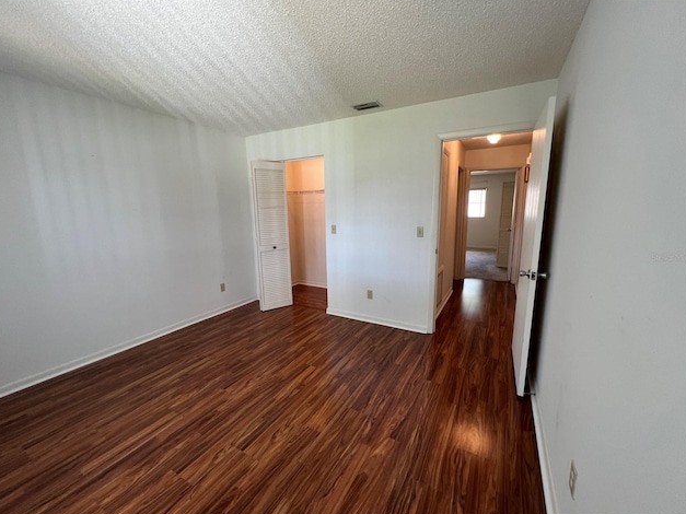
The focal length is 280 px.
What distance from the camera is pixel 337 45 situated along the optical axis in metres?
1.77

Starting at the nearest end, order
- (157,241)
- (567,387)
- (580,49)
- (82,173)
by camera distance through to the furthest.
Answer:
(567,387) < (580,49) < (82,173) < (157,241)

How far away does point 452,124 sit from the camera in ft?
8.78

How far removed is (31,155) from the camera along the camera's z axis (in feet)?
7.18

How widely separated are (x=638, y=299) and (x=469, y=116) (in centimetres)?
236

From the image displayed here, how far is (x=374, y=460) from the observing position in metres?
1.55

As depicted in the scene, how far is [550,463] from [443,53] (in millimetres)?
2447

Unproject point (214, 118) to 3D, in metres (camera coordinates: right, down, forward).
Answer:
(-1.43, -1.54, 3.12)

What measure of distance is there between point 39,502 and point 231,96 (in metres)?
2.94

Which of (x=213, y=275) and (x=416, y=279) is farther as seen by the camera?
(x=213, y=275)

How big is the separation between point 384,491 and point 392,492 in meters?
0.04

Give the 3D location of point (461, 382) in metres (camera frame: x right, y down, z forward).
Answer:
(0.94, 1.00, 2.23)

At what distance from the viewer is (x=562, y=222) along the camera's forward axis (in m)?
1.63

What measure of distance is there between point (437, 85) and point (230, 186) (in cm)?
274

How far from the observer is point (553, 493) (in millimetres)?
1284

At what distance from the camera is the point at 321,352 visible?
272cm

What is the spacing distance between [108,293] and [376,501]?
2.89 m

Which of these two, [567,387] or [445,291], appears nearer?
[567,387]

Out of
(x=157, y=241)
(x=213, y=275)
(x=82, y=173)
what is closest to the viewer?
(x=82, y=173)

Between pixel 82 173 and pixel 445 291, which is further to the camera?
pixel 445 291

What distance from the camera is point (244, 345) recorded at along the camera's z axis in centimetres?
290

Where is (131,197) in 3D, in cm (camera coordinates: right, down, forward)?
(-212, -60, 281)

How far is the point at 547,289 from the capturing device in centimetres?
190
